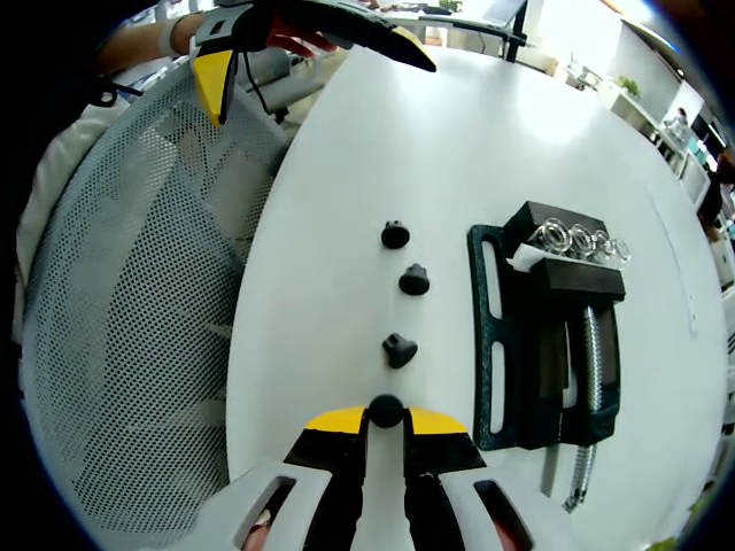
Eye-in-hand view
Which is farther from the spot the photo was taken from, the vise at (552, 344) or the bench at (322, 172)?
the bench

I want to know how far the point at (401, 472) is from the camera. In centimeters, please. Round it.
approximately 11 centimeters

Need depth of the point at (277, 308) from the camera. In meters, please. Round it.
approximately 0.15 meters

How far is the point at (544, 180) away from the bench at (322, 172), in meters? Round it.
approximately 0.21 meters

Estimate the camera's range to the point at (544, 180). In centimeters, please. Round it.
approximately 18 centimeters

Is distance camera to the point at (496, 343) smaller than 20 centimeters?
yes

